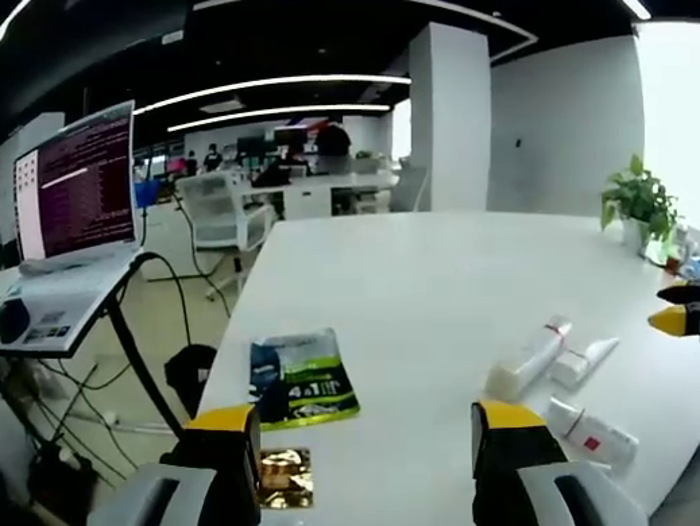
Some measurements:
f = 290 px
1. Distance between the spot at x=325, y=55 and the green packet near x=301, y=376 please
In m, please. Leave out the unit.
4.66
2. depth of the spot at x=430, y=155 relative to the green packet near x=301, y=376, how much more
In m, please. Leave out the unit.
2.46
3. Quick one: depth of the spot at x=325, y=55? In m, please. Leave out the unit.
3.56
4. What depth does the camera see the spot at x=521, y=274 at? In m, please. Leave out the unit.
0.55
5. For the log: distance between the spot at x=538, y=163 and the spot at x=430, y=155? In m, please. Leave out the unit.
1.30
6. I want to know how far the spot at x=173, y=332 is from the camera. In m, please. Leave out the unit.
1.72
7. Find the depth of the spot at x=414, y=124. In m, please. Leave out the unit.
3.03
